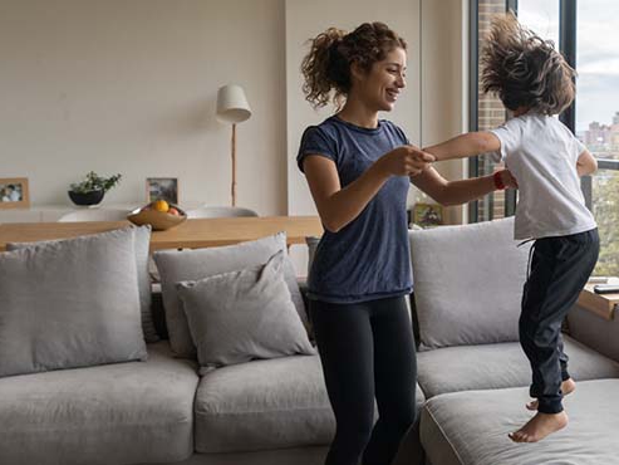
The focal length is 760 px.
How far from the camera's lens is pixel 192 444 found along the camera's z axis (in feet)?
8.20

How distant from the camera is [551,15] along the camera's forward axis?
439 centimetres

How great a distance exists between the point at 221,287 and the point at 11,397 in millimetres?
825

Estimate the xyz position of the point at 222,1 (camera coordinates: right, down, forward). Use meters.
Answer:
(-0.71, -1.88, 6.17)

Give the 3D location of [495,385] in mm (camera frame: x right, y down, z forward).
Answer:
(642, 527, 2621)

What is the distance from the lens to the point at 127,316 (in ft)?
9.56

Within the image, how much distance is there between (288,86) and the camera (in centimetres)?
607

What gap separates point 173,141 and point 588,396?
15.0ft

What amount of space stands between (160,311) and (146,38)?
11.7ft

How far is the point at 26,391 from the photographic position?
257cm

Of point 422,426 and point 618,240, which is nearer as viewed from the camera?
point 422,426

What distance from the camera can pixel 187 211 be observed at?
503 cm

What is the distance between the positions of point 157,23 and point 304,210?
76.2 inches

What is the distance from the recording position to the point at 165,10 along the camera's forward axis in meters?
6.16

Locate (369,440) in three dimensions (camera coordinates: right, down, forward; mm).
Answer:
(162, 559, 2039)

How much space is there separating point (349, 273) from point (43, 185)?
4.97 m

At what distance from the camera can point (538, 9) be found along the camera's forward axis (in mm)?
4663

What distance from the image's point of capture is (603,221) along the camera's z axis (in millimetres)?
3770

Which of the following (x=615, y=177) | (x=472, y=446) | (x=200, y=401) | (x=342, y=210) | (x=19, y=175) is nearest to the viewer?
(x=342, y=210)

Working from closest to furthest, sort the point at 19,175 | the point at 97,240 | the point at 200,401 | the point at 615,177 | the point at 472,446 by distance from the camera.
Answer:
the point at 472,446 < the point at 200,401 < the point at 97,240 < the point at 615,177 < the point at 19,175

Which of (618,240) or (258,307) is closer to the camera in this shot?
(258,307)

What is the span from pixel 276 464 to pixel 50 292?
1.07 meters
